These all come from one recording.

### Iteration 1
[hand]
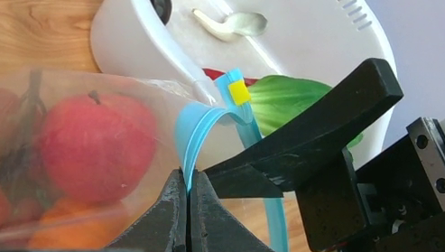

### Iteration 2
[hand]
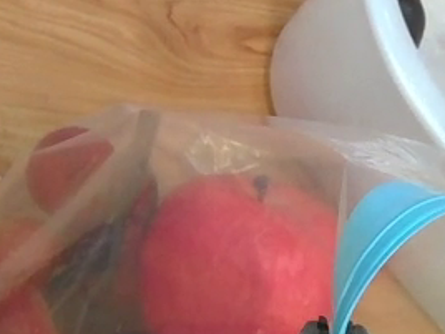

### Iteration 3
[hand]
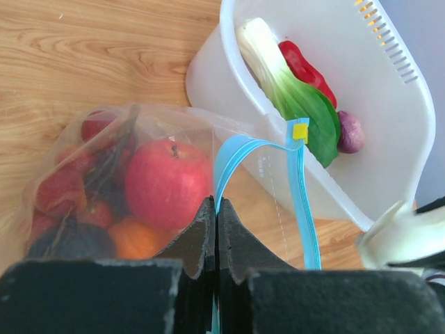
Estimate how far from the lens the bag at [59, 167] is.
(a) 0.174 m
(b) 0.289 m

b

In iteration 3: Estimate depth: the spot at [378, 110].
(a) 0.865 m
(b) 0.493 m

b

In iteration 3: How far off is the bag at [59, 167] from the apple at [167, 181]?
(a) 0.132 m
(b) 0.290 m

a

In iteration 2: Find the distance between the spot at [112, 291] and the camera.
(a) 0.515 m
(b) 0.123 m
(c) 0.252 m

c

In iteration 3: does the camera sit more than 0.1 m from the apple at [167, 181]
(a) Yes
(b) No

a

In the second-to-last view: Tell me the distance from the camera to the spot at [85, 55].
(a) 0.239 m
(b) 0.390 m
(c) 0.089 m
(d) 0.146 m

b

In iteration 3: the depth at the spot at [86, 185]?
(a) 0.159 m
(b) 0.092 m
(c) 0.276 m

c

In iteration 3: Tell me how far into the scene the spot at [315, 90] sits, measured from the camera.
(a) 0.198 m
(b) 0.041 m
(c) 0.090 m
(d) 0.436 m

d

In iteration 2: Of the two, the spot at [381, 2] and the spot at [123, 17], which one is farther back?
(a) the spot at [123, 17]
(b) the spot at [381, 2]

a

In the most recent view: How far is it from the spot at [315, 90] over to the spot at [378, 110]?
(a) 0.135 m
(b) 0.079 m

a

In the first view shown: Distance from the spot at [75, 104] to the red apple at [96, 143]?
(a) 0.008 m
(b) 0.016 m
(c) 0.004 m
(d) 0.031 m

d

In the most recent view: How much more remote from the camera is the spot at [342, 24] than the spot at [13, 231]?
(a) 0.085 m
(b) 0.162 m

b

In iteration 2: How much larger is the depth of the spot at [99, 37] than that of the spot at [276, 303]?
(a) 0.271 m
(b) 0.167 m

b

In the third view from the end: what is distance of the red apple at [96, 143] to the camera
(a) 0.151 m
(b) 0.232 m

b

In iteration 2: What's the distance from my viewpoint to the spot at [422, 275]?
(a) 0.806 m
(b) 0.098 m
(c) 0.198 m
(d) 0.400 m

d

